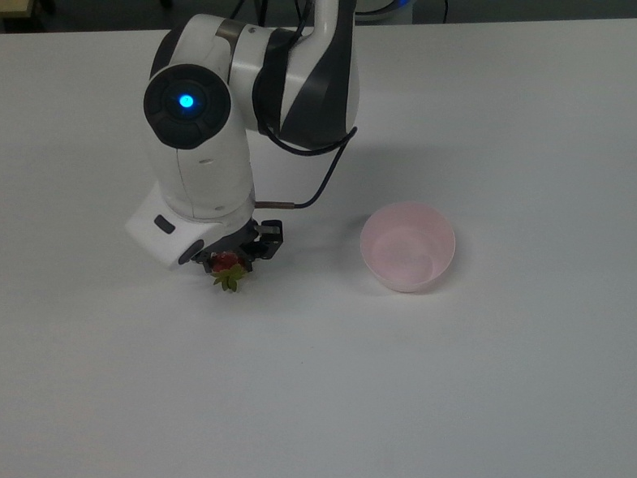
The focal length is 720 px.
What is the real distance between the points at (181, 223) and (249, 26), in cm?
19.5
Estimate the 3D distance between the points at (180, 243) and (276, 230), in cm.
15.5
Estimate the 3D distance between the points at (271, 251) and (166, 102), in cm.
30.1
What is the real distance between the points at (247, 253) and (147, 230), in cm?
16.5
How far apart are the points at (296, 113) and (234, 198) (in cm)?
10.1
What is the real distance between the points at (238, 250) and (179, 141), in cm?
26.3
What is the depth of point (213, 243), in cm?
76.4
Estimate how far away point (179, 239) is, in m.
0.70
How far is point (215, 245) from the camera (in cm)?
76.6
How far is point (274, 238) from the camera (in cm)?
83.3
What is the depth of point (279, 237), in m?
0.83
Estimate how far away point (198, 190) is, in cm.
63.5
